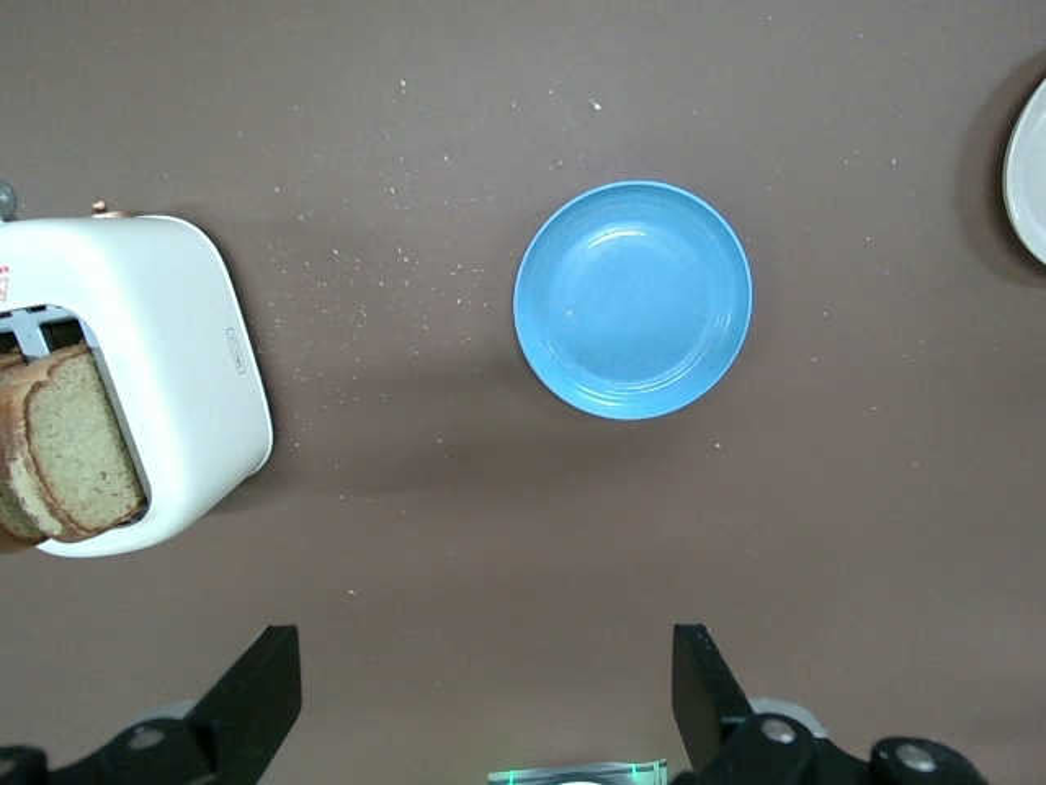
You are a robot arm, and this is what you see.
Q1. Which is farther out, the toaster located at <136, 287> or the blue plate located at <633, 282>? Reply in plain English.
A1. Checking the toaster located at <136, 287> against the blue plate located at <633, 282>, the farther from the camera turns out to be the blue plate.

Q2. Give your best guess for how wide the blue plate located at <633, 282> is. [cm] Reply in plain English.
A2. For the blue plate located at <633, 282>, the width is 19.7 centimeters.

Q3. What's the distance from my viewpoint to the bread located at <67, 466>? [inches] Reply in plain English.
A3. Looking through the camera, the bread located at <67, 466> is about 14.2 inches away.

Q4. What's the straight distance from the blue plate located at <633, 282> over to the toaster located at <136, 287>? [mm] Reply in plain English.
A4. Straight-line distance, the blue plate located at <633, 282> to the toaster located at <136, 287>: 366 millimeters.

